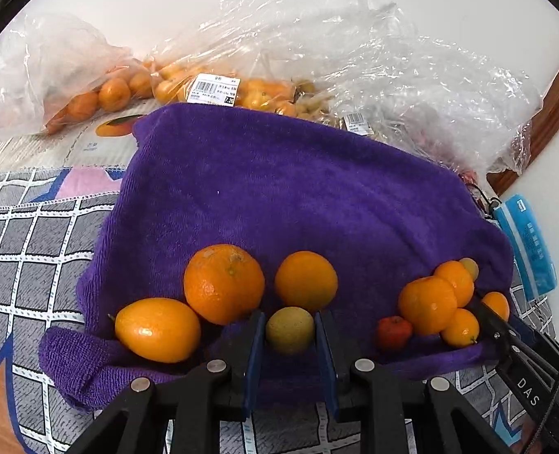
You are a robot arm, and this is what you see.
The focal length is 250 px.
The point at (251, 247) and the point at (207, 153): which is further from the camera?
the point at (207, 153)
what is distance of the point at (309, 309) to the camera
12.9 cm
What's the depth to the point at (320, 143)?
22.2 cm
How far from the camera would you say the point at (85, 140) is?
18.5 cm
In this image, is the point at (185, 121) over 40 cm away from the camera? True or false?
false
